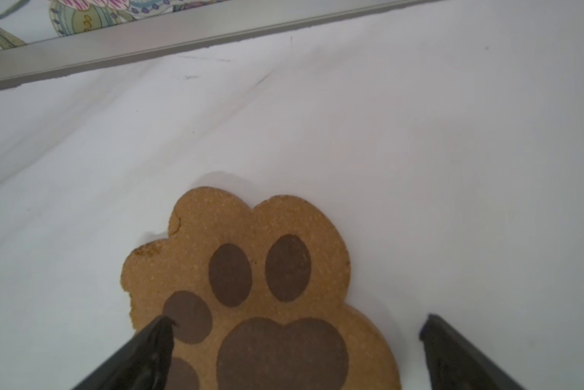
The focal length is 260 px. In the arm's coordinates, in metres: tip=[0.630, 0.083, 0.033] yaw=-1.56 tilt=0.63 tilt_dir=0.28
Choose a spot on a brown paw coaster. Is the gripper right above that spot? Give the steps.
Brown paw coaster: at (280, 356)
Spot straight below the gripper: (297, 321)
Gap right in the image ≈ -0.007 m
Gap up in the image ≈ -0.013 m
Image right, in the arm's axes = (cos(yaw), sin(yaw)) = (cos(-1.56), sin(-1.56)) = (0.011, -1.000)
Image up, in the arm's axes = (-sin(yaw), cos(yaw)) = (1.000, 0.011)
Move = gap right * image right + gap up * image up = -0.007 * (0.011, -1.000) + (-0.013) * (1.000, 0.011) = (-0.013, 0.007) m
Goal = tip + move = (0.630, 0.083) + (-0.013, 0.007) = (0.617, 0.090) m
Distance to move = sqrt((-0.013)^2 + 0.007^2) = 0.015 m
Lined up (within 0.02 m)? 0.015 < 0.02, so yes
